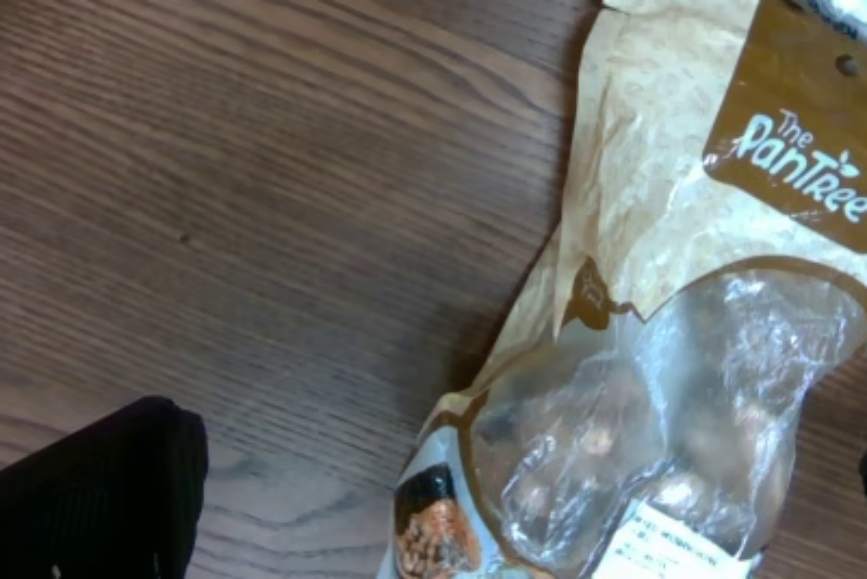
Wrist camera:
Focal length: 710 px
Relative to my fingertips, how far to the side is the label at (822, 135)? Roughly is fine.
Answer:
9 centimetres right
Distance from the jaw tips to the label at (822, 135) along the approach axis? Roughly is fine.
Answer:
~12 centimetres
